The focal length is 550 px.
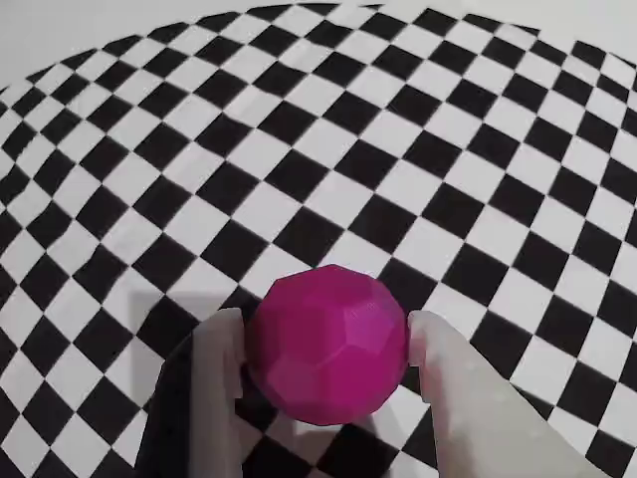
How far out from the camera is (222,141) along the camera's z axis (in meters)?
0.226

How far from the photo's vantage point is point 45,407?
6.53 inches

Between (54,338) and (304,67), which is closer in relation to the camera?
(54,338)

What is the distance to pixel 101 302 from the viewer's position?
18.9 centimetres

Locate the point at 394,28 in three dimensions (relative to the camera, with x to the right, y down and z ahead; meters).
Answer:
(0.019, -0.107, 0.265)

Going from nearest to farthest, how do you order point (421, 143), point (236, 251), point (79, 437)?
point (79, 437)
point (236, 251)
point (421, 143)

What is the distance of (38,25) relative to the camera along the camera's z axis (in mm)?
280

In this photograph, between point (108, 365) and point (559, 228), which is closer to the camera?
point (108, 365)

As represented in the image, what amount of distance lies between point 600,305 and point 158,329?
6.58 inches

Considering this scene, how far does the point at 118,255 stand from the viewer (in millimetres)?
199

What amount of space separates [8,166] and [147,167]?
8.8 cm

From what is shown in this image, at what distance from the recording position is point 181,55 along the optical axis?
255 millimetres

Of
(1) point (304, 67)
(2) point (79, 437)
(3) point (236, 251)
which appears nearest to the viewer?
(2) point (79, 437)

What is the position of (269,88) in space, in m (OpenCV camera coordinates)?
(-0.041, -0.068, 0.242)

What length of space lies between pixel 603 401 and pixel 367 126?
15.0 cm

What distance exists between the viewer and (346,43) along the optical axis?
25.8 centimetres

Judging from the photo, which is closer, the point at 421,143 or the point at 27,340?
the point at 27,340

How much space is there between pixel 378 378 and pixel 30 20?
0.341 meters

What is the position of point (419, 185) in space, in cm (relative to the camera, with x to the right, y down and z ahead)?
(2.4, -2.0, 21.7)

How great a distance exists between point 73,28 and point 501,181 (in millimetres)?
267

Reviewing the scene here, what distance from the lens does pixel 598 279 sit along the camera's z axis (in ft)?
0.648

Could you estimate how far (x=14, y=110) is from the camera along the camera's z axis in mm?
240
